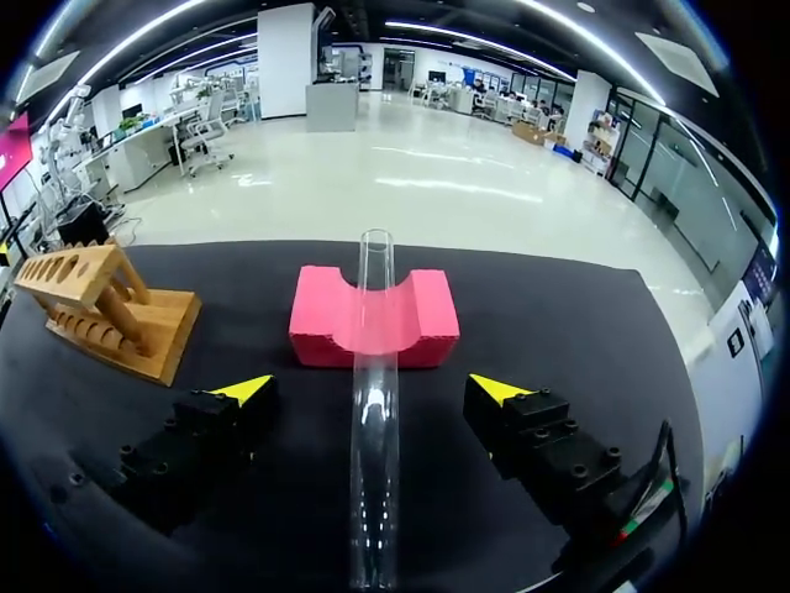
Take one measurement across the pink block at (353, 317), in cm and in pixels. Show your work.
Physical span ≈ 7.9 cm
Edges: (292, 315), (457, 321)
Span in pixels = √((457 − 292)² + (321 − 315)²) = 165 px
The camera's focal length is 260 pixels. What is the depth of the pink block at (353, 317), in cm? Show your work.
Distance = focal length × physical span / span in pixels = 260 × 7.9 / 165 = 12.4 cm
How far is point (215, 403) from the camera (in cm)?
7.0
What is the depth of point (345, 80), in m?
2.741
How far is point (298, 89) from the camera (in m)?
3.501
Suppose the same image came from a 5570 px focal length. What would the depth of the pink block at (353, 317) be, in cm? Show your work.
Distance = focal length × physical span / span in pixels = 5570 × 7.9 / 165 = 266.7 cm
